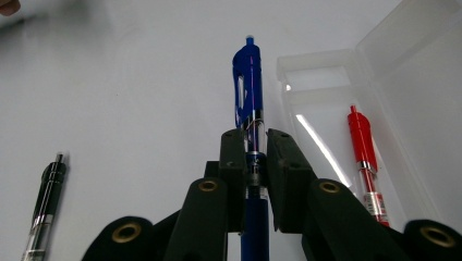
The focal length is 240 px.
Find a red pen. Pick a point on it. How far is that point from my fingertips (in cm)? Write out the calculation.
Where the fingertips would meet: at (249, 144), depth: about 11.2 cm
Red pen: at (359, 122), depth: about 19.2 cm
Ahead = object depth - fingertip depth = 19.2 - 11.2 = 8.0 cm
Right of the fingertips: about 9.6 cm
Down from the fingertips: about -1.3 cm
Total distance = sqrt(ahead^2 + right^2 + down^2) = sqrt(8.0^2 + 9.6^2 + (-1.3)^2) = 12.6 cm
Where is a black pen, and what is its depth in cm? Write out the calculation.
Position in the image: (55, 171)
Opposite edges: (36, 206), (56, 210)
Apparent span = sqrt((56 - 36)^2 + (210 - 206)^2) = 20 px
Real span: about 1.5 cm
Distance = focal length * real span / apparent span = 240 * 1.5 / 20 = 18.0 cm
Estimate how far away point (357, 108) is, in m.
0.208
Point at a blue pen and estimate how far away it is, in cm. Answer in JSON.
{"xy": [245, 60], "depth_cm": 11.4}
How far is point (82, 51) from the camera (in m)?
0.277
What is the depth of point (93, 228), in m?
0.179
